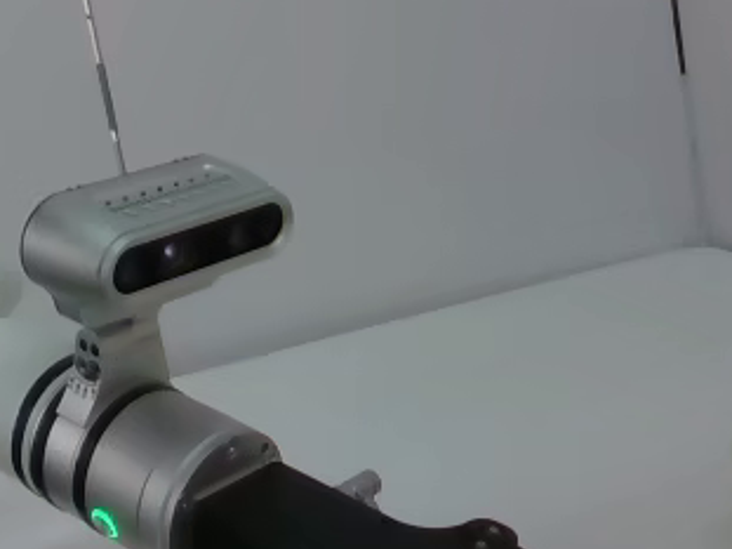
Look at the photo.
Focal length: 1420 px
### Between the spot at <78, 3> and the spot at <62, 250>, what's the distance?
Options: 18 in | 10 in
18 in

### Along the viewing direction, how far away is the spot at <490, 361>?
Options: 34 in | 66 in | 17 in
34 in

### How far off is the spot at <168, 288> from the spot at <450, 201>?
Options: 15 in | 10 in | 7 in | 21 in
21 in

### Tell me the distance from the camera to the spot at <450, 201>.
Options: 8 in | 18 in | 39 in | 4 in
39 in

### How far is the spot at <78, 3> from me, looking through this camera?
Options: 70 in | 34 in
34 in

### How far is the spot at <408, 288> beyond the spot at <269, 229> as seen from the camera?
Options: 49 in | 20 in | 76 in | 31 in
20 in

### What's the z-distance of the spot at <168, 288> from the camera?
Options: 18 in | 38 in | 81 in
18 in

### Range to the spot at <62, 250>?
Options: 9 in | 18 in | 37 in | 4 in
18 in

